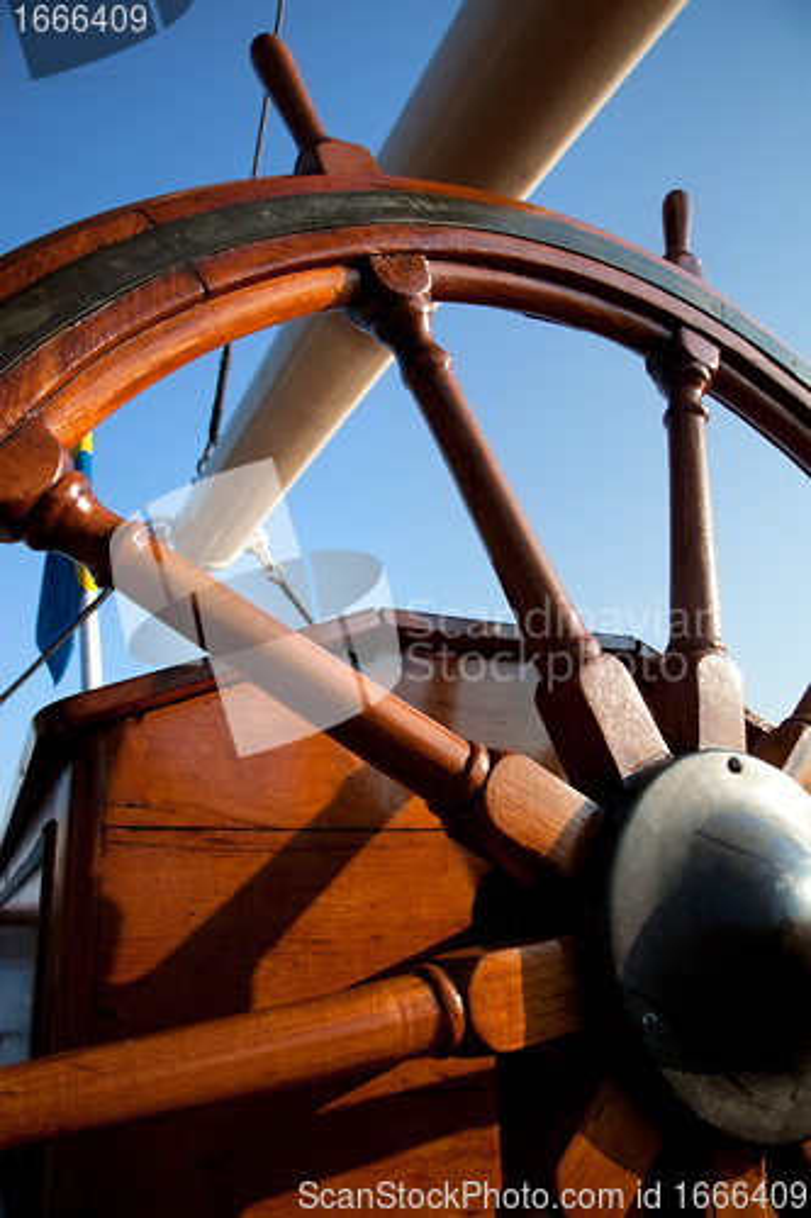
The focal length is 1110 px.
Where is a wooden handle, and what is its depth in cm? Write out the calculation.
Position in the image: (286, 91)
Opposite edges: (259, 35), (312, 147)
Apparent size = √((312 − 259)² + (147 − 35)²) = 124 px
Physical size ≈ 11.1 cm
Distance = focal length × physical size ÷ apparent size = 1110 × 11.1 ÷ 124 = 99.4 cm
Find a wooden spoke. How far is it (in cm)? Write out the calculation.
Position in the image: (692, 542)
Opposite edges: (678, 191), (702, 746)
Apparent size = √((702 − 678)² + (746 − 191)²) = 556 px
Physical size ≈ 48.0 cm
Distance = focal length × physical size ÷ apparent size = 1110 × 48.0 ÷ 556 = 95.8 cm
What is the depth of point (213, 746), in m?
0.93
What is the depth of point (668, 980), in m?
0.76
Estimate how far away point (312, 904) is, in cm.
92.3
